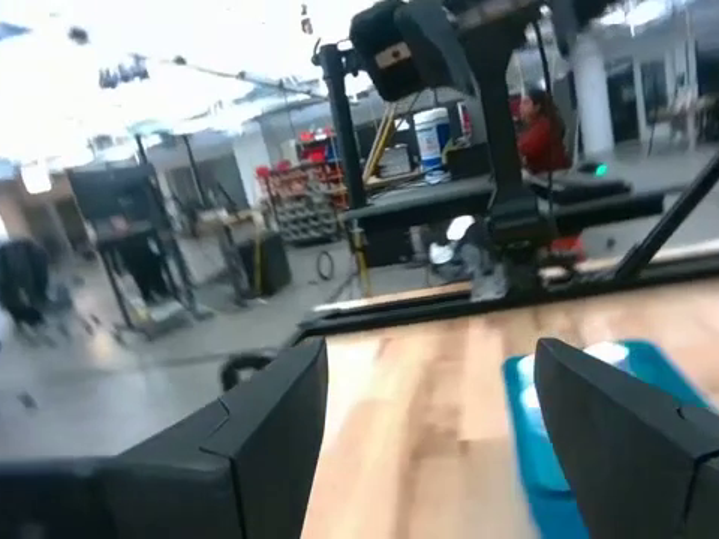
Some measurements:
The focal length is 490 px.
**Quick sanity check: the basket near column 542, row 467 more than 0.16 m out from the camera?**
Yep.

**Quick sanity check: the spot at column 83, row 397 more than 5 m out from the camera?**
Nope.

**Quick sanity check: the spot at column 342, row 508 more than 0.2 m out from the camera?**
Yep.

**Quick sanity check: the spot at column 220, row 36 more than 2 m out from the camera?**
Yep.

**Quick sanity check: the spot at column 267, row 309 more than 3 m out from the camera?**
Yep.

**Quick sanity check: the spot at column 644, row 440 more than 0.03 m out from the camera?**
Yep.

